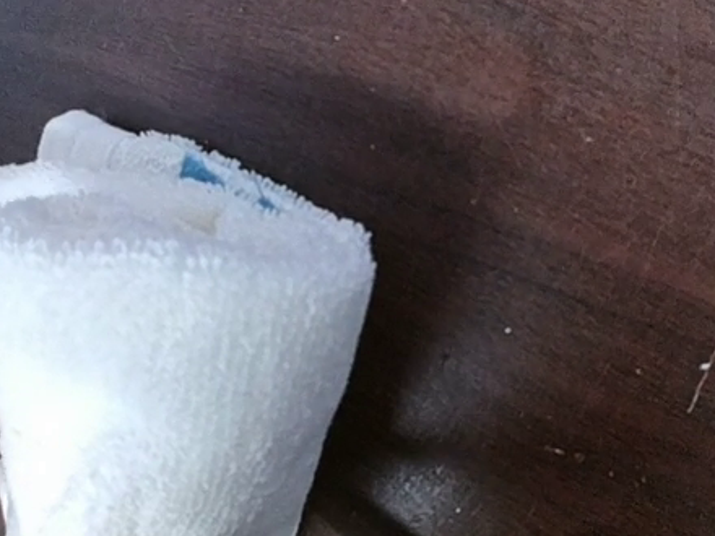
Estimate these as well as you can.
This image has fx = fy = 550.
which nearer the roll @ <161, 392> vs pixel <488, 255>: The roll @ <161, 392>.
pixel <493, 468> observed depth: 0.094m.
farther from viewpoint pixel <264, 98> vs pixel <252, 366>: Pixel <264, 98>.
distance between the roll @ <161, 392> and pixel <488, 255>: 0.057m.
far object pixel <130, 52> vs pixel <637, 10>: Pixel <130, 52>.
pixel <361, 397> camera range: 0.105m.
